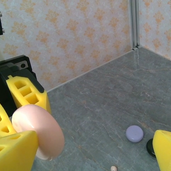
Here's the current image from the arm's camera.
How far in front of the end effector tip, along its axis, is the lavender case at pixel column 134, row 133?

approx. 8.9 inches

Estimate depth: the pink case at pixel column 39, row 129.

approx. 3.8 inches

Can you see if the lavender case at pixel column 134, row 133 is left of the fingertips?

no

